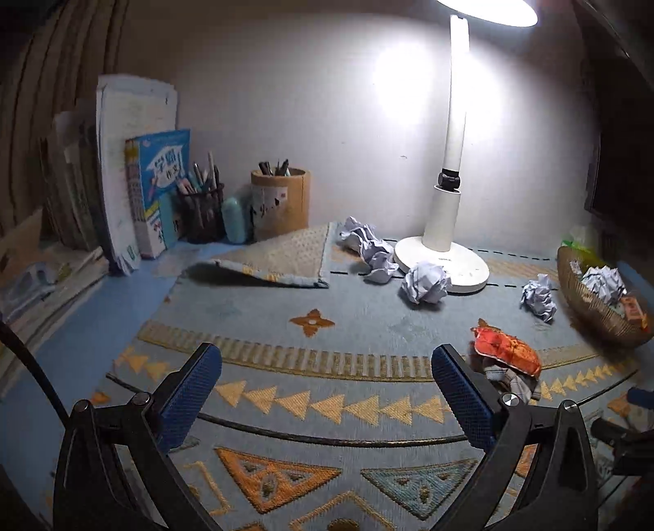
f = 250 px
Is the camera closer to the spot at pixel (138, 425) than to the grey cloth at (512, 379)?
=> yes
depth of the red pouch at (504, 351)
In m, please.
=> 0.17 m from the camera.
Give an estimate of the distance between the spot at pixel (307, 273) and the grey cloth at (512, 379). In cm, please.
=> Roughly 26 cm.
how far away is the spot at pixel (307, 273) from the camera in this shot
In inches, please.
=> Depth: 13 in.
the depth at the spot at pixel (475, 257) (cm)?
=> Its depth is about 36 cm.
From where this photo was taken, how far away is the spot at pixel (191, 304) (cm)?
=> Somewhere near 26 cm.
